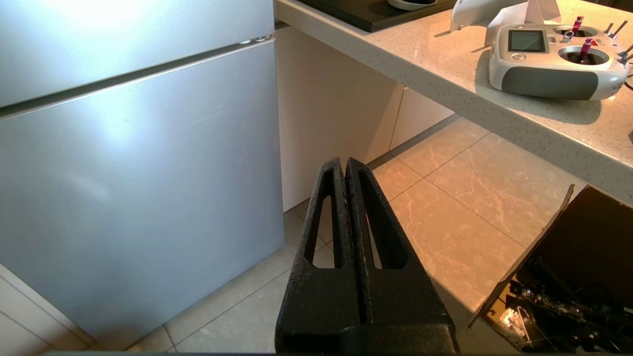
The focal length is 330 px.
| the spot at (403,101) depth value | 1.272 meters |
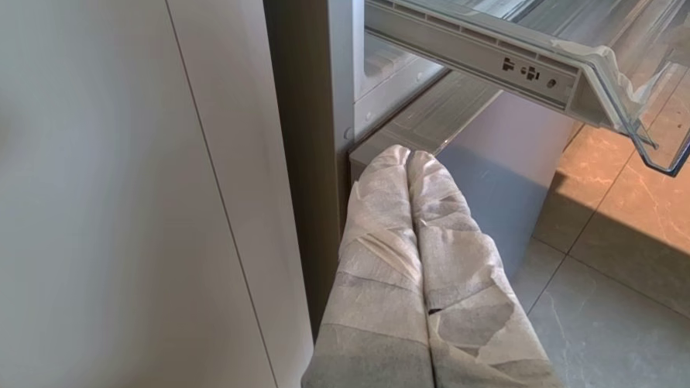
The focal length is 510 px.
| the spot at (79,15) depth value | 0.224 meters |
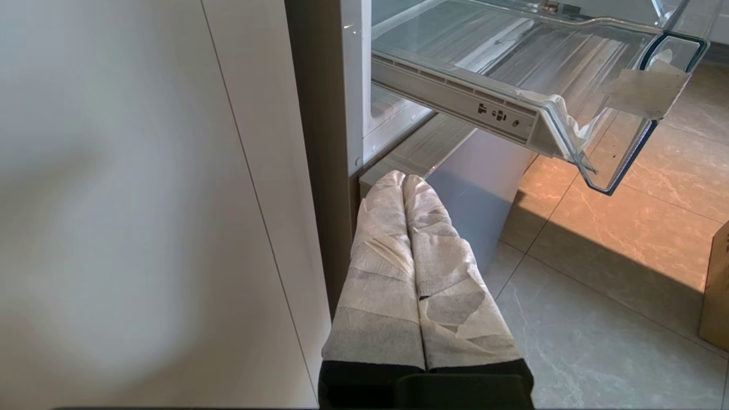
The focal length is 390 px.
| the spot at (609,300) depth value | 1.164 meters |
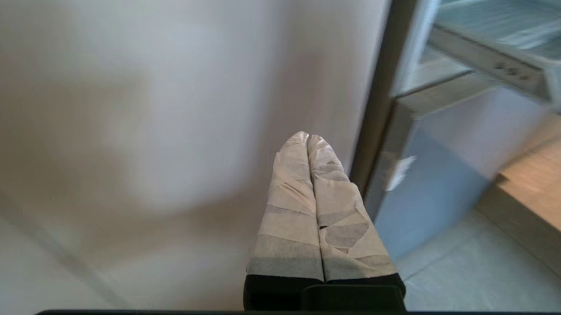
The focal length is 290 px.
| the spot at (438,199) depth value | 0.814 meters |
